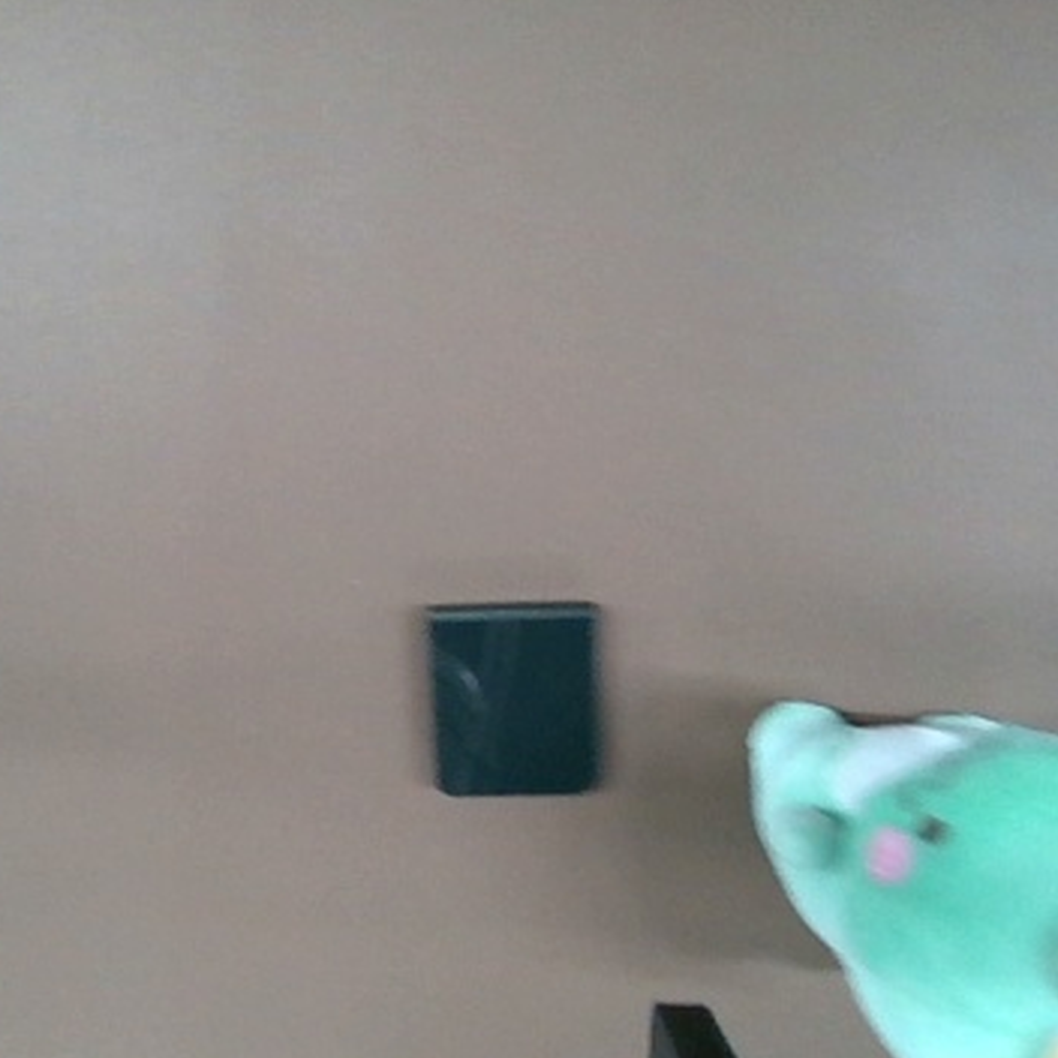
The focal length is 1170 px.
Prompt: If the wrist turned the camera away from the green plush toy, would it be turning right or left?
Response: left

Prompt: Left or right: which direction should I push the green plush toy to close its gap with the photo's centre line?
Response: left

